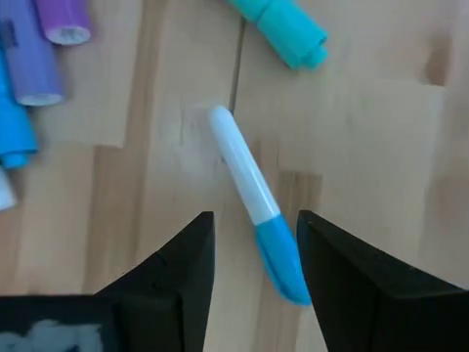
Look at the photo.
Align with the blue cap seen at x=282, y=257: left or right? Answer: right
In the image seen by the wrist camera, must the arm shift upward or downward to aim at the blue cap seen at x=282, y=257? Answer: down
